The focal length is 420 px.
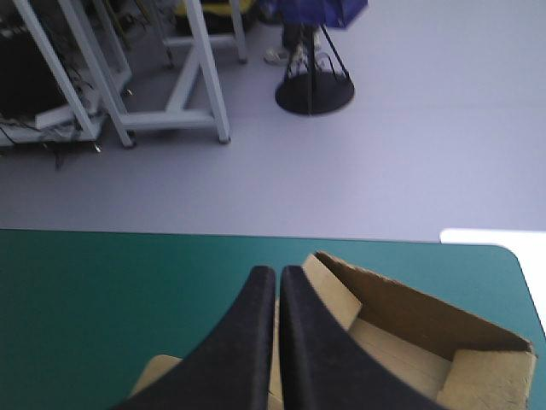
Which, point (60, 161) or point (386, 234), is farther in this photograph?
point (60, 161)

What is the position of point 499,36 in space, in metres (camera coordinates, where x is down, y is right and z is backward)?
(-1.111, 1.698, -3.176)

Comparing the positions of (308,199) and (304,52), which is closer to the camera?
(308,199)

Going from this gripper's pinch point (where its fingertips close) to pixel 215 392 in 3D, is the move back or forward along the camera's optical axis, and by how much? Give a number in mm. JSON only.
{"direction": "back", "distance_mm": 60}

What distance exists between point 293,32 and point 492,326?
3.137 meters

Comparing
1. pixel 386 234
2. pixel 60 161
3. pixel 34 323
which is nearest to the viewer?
pixel 34 323

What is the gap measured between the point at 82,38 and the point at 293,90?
1.371m

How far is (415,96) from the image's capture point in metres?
2.746

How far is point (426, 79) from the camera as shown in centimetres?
289.0

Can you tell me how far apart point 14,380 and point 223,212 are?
155.3 centimetres

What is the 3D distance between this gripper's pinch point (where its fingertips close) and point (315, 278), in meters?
0.505

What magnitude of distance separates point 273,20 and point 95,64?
2.023m

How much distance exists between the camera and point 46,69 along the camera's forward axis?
94.72 inches

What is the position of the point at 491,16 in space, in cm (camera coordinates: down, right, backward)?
(-135.4, 176.6, -341.9)

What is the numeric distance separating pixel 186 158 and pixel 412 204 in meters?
1.327

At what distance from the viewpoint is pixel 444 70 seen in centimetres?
293.3

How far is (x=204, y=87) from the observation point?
10.043ft

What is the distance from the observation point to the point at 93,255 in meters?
0.812

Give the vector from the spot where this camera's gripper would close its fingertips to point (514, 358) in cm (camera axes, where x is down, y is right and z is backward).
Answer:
(17.1, 28.4, -37.7)

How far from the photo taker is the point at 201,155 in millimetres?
2564

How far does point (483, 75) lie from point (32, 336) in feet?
9.693

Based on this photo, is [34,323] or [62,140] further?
[62,140]

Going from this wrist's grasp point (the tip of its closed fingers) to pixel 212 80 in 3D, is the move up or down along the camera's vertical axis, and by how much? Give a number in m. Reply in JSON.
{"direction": "up", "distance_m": 0.622}

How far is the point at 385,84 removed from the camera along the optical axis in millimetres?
2910

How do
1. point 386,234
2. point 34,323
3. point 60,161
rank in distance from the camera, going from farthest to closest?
point 60,161 > point 386,234 > point 34,323

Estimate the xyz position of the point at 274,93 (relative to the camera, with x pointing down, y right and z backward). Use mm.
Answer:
(-654, 16, -3006)

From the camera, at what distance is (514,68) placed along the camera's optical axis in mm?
2842
